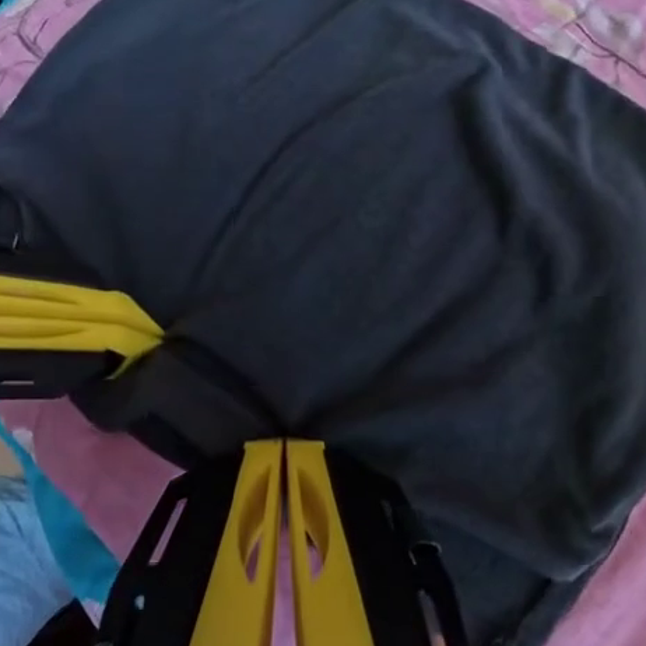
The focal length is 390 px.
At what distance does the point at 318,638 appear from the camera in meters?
0.05

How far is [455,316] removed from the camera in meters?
0.15

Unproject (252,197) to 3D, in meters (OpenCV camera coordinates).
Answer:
(-0.030, -0.057, 0.175)

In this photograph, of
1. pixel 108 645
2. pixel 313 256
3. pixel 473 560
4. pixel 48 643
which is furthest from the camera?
pixel 48 643

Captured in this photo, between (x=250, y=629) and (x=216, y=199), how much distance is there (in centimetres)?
17.0

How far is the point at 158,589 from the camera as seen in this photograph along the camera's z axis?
0.06m

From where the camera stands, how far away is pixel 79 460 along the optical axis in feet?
0.57

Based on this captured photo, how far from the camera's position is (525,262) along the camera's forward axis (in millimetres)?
157

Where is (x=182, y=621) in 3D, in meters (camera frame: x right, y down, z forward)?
(-0.025, 0.051, 0.052)

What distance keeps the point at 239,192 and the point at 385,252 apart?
0.07 metres

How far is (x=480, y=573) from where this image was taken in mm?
126

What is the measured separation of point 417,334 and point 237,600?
0.12 m

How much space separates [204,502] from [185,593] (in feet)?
0.09

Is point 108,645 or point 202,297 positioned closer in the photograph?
point 108,645

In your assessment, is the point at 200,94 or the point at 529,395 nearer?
the point at 529,395

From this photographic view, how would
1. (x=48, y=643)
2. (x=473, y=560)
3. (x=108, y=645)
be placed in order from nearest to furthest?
(x=108, y=645) → (x=473, y=560) → (x=48, y=643)

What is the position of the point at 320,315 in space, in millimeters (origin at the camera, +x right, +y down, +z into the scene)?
(-1, -3, 158)

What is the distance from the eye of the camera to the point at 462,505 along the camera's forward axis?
134 millimetres

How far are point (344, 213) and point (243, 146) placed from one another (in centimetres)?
5.9

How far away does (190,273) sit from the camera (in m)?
0.17

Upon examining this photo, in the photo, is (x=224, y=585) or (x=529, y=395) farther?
(x=529, y=395)

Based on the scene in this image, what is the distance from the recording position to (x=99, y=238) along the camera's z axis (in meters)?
0.18

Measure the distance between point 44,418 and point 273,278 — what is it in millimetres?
153
